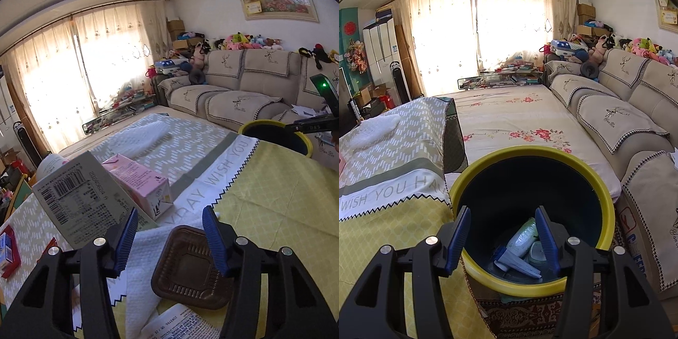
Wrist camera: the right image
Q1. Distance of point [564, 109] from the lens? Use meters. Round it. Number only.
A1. 1.5

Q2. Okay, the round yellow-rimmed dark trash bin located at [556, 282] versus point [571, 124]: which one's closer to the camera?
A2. round yellow-rimmed dark trash bin located at [556, 282]

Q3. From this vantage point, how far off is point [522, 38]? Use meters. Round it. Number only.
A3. 1.9

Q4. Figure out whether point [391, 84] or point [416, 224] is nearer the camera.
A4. point [416, 224]

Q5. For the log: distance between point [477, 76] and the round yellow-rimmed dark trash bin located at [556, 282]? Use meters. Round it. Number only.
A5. 2.7

